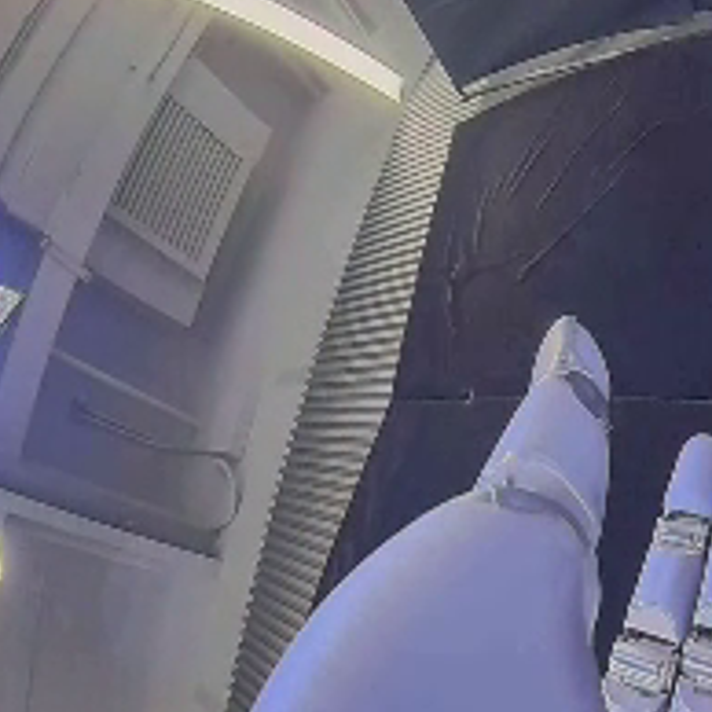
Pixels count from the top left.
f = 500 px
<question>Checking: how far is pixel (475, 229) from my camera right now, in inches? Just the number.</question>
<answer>52</answer>
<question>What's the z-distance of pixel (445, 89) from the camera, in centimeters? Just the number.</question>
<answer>184</answer>
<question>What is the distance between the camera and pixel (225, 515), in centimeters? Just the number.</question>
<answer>202</answer>
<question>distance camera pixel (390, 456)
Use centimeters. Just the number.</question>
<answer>123</answer>
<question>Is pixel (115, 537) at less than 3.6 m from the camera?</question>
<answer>yes</answer>
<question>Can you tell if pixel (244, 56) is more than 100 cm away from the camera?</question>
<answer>yes</answer>
